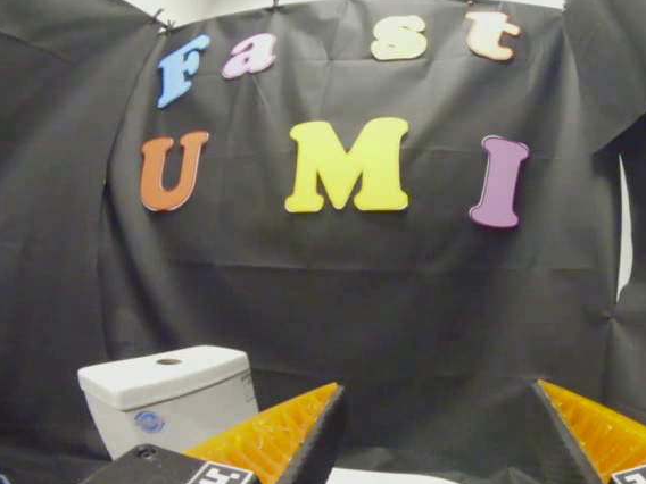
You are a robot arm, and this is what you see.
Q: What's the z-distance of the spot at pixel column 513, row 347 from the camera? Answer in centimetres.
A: About 91.4 cm
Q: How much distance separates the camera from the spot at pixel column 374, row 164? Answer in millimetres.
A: About 1086 mm
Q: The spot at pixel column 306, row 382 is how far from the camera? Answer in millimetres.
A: About 1133 mm
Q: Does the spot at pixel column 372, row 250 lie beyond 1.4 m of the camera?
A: No
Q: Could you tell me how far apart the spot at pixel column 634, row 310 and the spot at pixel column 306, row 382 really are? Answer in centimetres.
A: About 100.1 cm
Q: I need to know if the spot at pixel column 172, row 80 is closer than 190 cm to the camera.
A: Yes
